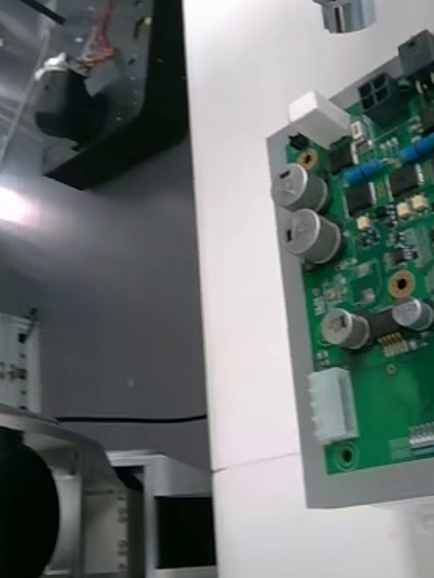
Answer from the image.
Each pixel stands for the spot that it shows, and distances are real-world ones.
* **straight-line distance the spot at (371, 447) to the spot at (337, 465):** 1.5cm
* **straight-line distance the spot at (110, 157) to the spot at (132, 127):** 19.2cm
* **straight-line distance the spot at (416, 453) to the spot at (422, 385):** 2.1cm
